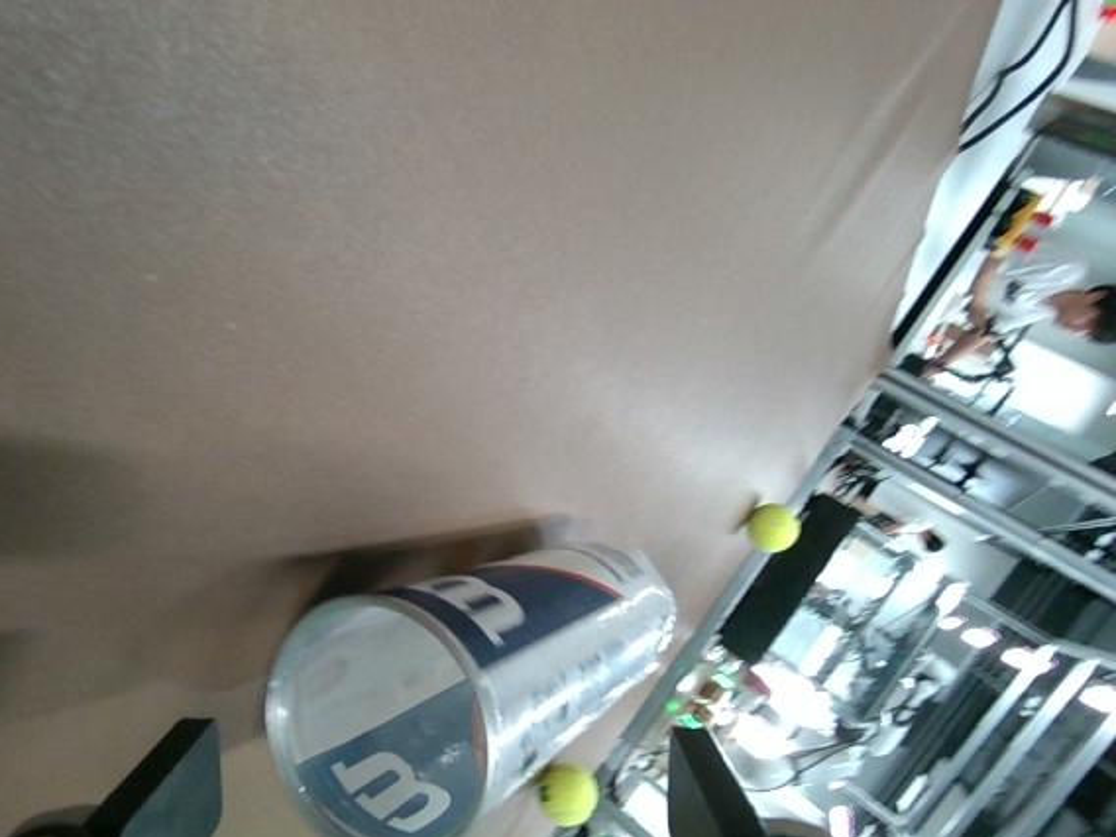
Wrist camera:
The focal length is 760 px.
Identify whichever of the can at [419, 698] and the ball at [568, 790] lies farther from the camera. the ball
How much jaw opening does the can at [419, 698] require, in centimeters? 7.0 centimeters
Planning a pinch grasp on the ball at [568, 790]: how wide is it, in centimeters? 6.6 centimeters
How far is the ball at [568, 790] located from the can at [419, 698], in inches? 27.1 inches
